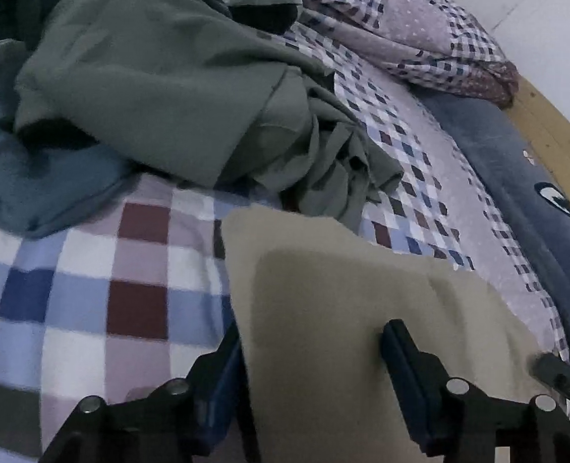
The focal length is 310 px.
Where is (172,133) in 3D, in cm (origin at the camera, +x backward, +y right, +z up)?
(-14.0, -5.5, 4.8)

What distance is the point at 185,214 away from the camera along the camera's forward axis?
0.155m

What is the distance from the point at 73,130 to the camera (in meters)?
0.132

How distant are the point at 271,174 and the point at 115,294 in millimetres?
111

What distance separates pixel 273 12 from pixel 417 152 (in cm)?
32.6

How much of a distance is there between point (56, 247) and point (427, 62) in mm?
926

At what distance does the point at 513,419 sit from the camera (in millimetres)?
54

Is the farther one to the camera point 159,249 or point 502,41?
point 502,41

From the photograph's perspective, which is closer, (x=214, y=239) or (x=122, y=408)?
(x=122, y=408)

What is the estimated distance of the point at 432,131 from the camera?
2.293 feet

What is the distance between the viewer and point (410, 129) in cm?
50.4

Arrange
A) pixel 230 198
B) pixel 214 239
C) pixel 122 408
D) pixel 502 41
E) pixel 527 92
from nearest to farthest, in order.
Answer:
pixel 122 408
pixel 214 239
pixel 230 198
pixel 527 92
pixel 502 41

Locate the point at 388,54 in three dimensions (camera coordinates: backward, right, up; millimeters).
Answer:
(-688, 258, 471)

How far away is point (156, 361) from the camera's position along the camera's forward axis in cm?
9.8

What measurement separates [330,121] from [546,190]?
2.367 feet

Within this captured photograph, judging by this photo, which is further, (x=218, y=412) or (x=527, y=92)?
(x=527, y=92)

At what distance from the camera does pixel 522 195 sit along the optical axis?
0.602 metres

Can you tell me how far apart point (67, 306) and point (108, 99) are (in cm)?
9.6

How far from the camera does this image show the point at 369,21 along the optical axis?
60.3cm

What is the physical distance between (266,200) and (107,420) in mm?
156

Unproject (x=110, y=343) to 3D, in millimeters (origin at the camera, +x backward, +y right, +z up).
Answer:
(-94, -64, -39)

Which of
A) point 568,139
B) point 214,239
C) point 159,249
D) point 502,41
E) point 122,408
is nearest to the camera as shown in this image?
point 122,408

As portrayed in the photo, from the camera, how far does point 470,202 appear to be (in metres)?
0.541
